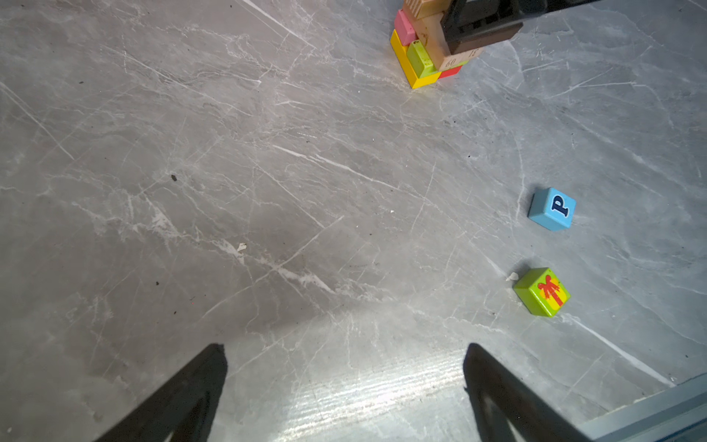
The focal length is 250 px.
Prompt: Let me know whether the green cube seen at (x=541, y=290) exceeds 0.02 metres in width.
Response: yes

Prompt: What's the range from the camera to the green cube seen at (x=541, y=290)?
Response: 21.3 centimetres

